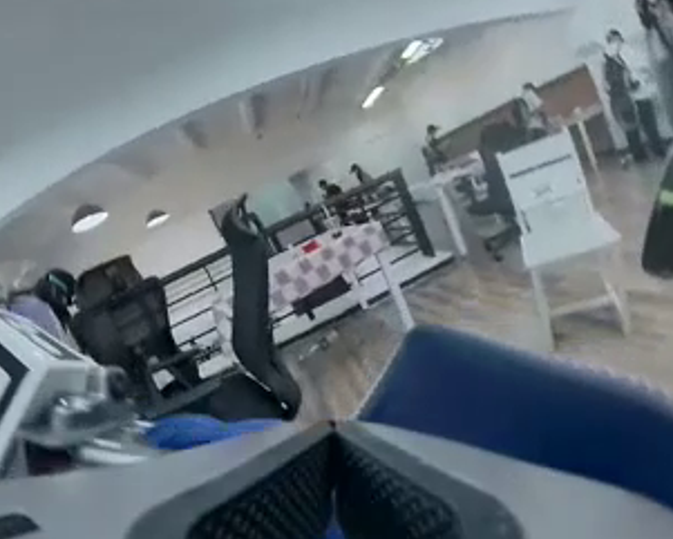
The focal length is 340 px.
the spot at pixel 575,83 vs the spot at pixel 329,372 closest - The spot at pixel 329,372.
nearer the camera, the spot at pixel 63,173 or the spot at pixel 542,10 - The spot at pixel 63,173.
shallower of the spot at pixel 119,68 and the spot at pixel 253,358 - The spot at pixel 253,358.
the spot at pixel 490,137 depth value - 2.72 m.
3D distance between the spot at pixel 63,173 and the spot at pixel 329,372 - 2.69 m.
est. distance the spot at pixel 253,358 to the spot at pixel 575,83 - 5.59 m.
